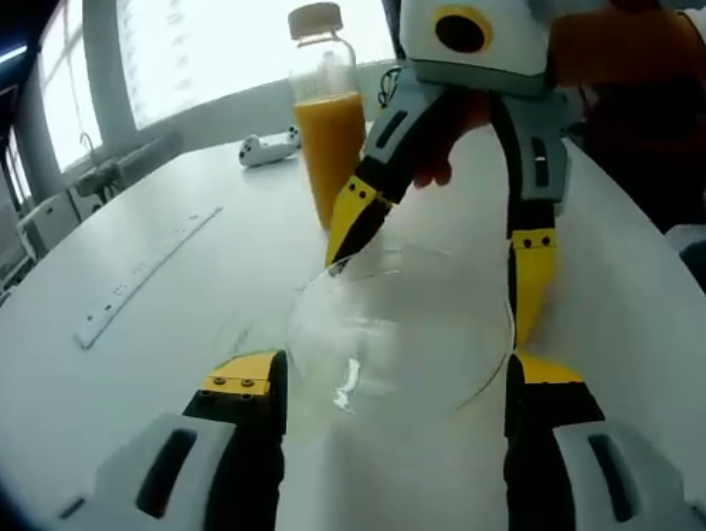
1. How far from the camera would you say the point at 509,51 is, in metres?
It's 0.092 metres away.
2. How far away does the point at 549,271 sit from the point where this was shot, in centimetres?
It's about 11.3 centimetres away.
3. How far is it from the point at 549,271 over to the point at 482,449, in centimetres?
9.4 centimetres
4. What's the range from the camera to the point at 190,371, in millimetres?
I'd say 192 millimetres.
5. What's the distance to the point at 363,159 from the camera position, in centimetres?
Maybe 16.4 centimetres.
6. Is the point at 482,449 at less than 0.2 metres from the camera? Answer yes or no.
yes
